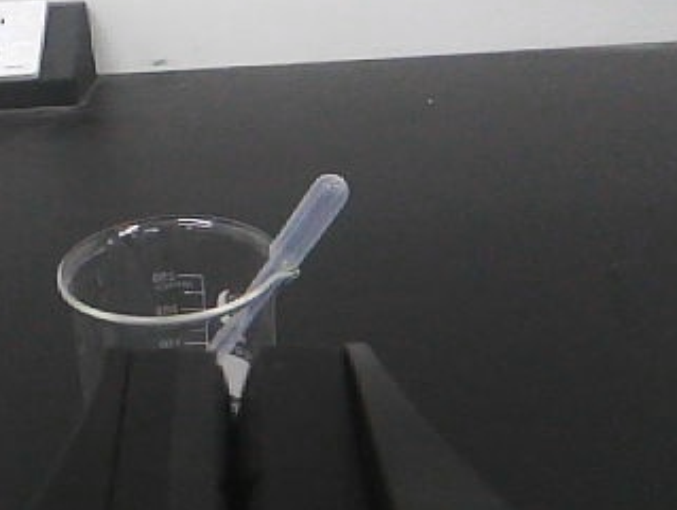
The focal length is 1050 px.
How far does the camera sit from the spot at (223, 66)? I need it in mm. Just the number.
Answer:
915
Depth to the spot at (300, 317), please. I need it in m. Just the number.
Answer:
0.497
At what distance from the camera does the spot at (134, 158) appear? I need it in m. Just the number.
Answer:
0.704
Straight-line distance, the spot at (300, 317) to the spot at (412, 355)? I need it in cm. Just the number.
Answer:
6.1
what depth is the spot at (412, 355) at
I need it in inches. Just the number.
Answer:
18.3
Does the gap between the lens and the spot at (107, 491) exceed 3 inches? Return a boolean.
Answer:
True
